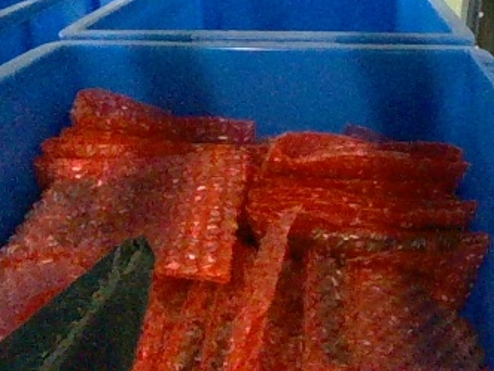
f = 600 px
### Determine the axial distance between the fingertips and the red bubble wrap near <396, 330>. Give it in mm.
About 148 mm.

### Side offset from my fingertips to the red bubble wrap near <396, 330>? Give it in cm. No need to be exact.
Right by 2 cm.

